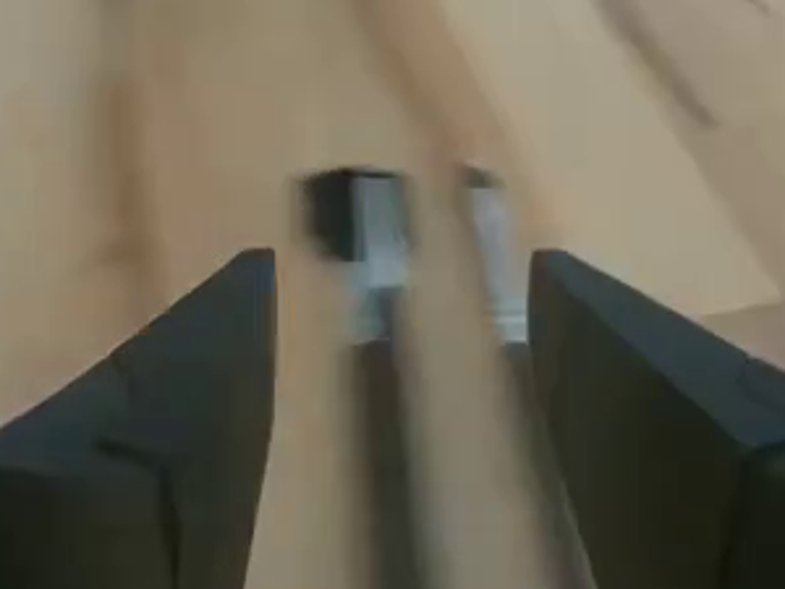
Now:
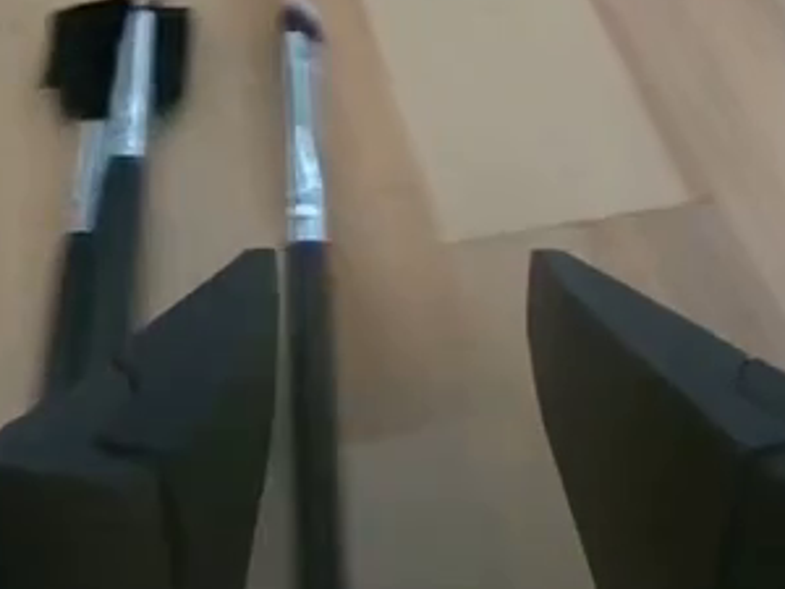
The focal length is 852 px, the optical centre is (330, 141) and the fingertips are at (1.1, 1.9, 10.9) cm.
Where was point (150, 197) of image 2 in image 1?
[402, 317]
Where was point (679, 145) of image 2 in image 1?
[771, 257]
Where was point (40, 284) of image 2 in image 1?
[338, 384]
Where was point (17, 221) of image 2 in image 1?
[310, 339]
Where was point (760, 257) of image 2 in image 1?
out of view
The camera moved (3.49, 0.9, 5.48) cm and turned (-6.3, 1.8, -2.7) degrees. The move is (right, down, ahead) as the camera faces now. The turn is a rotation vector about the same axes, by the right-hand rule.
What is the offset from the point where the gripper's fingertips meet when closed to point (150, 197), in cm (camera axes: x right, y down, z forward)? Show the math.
In image 1: (402, 317)
Lens distortion: small
Without the rotation = (402, 317) rotated by (6.3, -1.8, 2.7) degrees = (368, 223)
Shift in x = 368 - 150 = 218 px
Pixels from centre = 368 - 330 = 38 px
Depth = (focal length * move right - pixels from centre * move ahead) / shift = (852 * 3.49 - 38 * 5.48) / 218 = (2973.48 - 208.24) / 218 = 2765.24 / 218 = 12.7 cm
Right of the camera = (x - centre x) * depth / focal length = (150 - 330) * 12.7 / 852 = -2.7 cm
Down from the camera = (y - centre y) * depth / focal length = (197 - 141) * 12.7 / 852 = 0.8 cm
From the fingertips = (right, down, depth) - fingertips = (-2.7, 0.8, 12.7) - (1.1, 1.9, 10.9) = (-3.8, -1.1, 1.8) cm
Between the fingers? no
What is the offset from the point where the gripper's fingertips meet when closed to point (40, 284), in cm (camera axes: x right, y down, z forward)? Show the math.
In image 1: (338, 384)
Lens distortion: small
Without the rotation = (338, 384) rotated by (6.3, -1.8, 2.7) degrees = (302, 285)
Shift in x = 302 - 40 = 262 px
Pixels from centre = 302 - 330 = -28 px
Depth = (focal length * move right - pixels from centre * move ahead) / shift = (852 * 3.49 - (-28) * 5.48) / 262 = (2973.48 - (-153.44)) / 262 = 3126.92 / 262 = 11.9 cm
Right of the camera = (x - centre x) * depth / focal length = (40 - 330) * 11.9 / 852 = -4.1 cm
Down from the camera = (y - centre y) * depth / focal length = (284 - 141) * 11.9 / 852 = 2.0 cm
From the fingertips = (right, down, depth) - fingertips = (-4.1, 2.0, 11.9) - (1.1, 1.9, 10.9) = (-5.2, 0.1, 1.0) cm
Between the fingers? no
